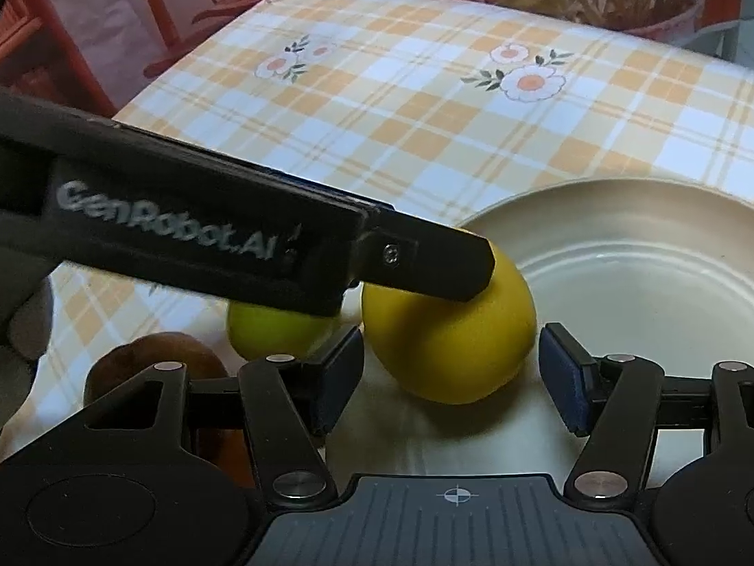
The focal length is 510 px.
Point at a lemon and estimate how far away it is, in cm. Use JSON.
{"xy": [449, 352], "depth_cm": 13.2}
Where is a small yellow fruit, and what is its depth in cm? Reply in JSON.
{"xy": [259, 330], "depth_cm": 18.2}
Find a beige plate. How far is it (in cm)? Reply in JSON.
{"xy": [686, 278], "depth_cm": 18.9}
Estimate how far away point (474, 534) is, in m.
0.048
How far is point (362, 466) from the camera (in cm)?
15.9
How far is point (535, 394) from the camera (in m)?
0.176
